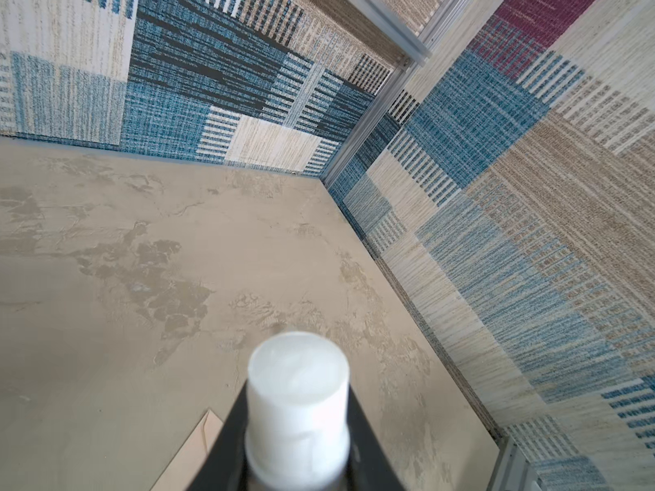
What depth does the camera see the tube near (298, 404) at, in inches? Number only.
2.1
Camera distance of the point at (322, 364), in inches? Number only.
2.5
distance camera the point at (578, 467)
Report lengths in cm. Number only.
56.9
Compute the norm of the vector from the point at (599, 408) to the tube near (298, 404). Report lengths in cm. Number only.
71.5
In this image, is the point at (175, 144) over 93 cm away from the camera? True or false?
false
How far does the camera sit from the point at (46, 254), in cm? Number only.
28.8
